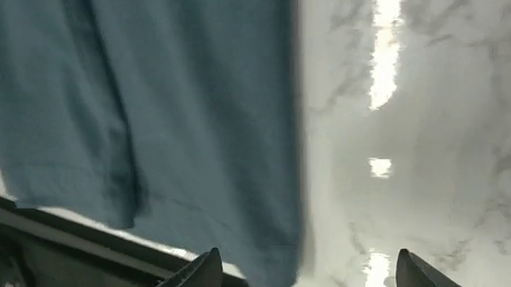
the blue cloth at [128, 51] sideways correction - left: 8.4cm
